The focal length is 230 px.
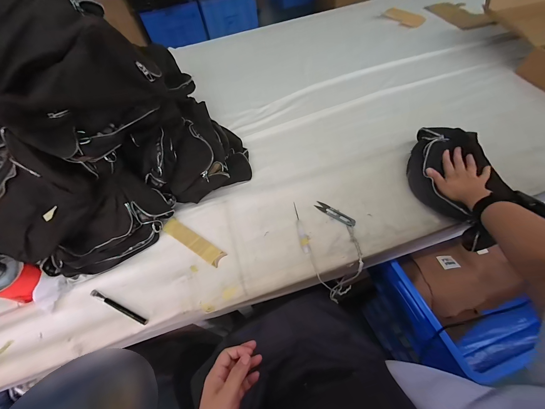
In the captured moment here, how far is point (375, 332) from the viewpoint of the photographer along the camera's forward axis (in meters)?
1.030

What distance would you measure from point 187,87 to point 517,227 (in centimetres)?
83.3

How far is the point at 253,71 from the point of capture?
1.099 m

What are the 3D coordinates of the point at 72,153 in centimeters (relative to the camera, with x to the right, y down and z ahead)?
(-37.2, -9.4, 43.4)

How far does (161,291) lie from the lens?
1.541 feet

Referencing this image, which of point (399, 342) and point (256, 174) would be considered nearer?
point (256, 174)

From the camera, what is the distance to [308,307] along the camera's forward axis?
0.572 m

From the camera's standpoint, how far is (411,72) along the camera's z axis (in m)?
1.163

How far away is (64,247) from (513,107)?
143.1 centimetres

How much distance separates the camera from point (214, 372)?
349 mm

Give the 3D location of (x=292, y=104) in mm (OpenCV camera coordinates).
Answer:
(70, -353, 824)

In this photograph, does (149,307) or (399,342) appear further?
(399,342)

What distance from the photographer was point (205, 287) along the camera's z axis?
1.566 ft

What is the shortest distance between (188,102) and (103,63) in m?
0.335

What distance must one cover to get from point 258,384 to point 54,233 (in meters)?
0.542

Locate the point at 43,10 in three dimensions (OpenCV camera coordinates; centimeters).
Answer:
(-37.9, -32.2, 38.7)

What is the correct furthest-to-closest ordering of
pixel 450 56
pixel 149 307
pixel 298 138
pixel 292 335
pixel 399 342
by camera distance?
pixel 450 56 > pixel 399 342 > pixel 298 138 > pixel 292 335 > pixel 149 307

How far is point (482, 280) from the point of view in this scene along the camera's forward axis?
2.246 feet

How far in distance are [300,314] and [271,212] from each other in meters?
0.259

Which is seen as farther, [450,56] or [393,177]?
[450,56]

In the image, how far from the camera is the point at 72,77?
37.1cm

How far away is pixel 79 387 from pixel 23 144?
4.105ft

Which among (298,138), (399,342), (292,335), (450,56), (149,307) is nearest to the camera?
(149,307)
